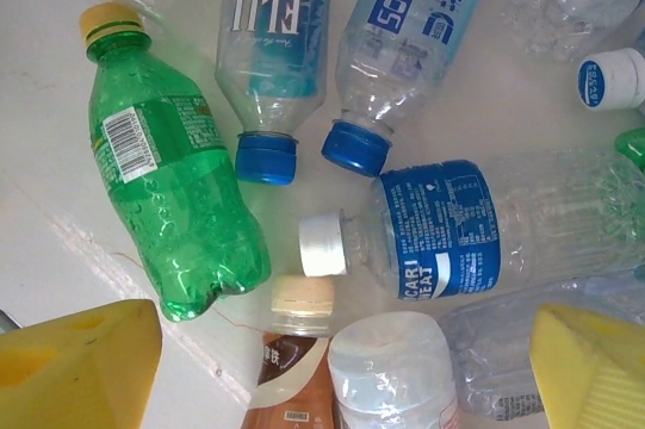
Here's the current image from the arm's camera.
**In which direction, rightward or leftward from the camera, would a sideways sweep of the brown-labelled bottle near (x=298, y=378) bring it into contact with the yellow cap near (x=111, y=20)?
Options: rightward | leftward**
leftward

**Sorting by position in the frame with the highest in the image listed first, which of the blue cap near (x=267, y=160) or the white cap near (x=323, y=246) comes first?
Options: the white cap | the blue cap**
the blue cap

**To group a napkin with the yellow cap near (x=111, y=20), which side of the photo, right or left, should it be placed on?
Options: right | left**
left

